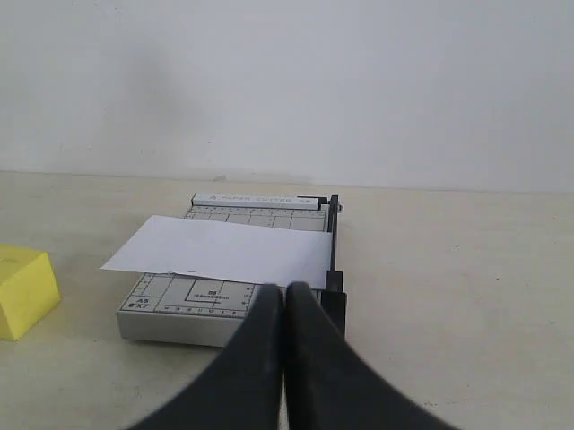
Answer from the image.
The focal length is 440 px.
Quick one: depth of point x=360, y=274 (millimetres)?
Around 492 mm.
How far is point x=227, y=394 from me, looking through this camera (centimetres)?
Around 6.9 cm.
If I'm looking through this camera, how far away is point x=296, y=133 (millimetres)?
Around 681 mm.
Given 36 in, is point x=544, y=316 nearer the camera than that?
Yes.
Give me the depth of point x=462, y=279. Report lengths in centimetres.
Around 48.0 cm.
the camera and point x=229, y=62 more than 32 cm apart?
Yes.
